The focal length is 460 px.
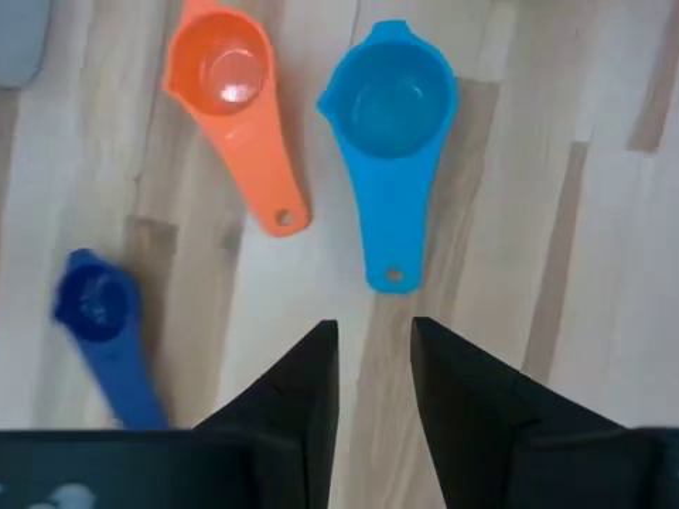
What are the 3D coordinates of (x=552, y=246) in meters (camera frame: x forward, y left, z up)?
(0.255, -0.118, 0.004)

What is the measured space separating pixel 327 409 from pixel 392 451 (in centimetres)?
21.8

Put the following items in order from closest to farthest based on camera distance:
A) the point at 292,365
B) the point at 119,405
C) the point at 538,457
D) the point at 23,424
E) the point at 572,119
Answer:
the point at 538,457, the point at 292,365, the point at 572,119, the point at 119,405, the point at 23,424

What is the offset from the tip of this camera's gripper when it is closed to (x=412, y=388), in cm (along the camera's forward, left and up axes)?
(15.9, -3.5, -5.8)

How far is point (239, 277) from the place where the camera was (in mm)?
284

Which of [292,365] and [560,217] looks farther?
[560,217]

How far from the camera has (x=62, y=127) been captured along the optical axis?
301 mm

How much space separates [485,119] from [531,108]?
2.5cm

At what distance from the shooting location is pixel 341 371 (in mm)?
276

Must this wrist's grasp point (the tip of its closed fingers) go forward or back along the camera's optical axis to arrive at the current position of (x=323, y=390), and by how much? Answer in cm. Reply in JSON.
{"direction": "back", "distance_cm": 3.7}

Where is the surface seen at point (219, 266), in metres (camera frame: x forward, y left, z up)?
(0.286, 0.075, -0.008)

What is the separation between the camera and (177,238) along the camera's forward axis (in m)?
0.290

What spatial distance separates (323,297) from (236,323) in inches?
2.27

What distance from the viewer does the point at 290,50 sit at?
27.6 centimetres

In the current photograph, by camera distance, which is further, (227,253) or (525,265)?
(227,253)

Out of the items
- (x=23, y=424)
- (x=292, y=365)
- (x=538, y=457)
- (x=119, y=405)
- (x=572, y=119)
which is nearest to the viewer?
(x=538, y=457)

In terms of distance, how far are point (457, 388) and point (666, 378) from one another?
0.238m

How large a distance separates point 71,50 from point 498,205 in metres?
0.290

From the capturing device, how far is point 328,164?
0.274 meters

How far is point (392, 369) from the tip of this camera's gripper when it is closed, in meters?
0.170

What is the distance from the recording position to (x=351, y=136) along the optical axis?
0.249 m

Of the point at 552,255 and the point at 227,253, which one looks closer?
the point at 552,255

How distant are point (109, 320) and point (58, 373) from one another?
60mm

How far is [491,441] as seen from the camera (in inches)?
2.54

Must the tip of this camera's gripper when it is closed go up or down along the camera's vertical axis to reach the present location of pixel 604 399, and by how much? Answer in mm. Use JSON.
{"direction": "down", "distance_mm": 60}

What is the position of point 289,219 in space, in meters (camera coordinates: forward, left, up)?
(0.276, 0.030, 0.021)

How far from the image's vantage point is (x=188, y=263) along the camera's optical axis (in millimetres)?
289
